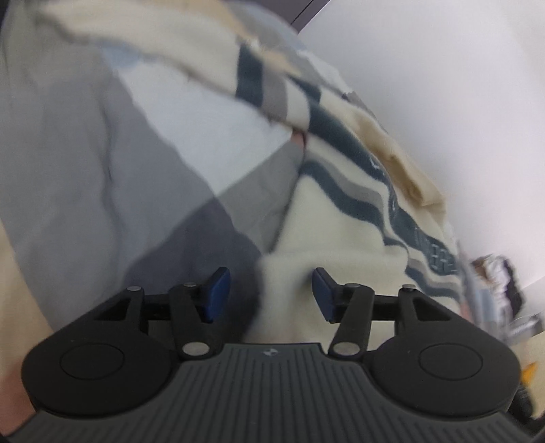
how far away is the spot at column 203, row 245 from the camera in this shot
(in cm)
20cm.
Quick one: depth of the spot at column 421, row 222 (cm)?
49cm.
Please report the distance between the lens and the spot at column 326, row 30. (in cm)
111cm.
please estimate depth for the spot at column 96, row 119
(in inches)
7in.
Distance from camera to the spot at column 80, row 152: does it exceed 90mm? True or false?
True.
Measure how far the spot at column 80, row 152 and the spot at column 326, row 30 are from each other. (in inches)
56in.
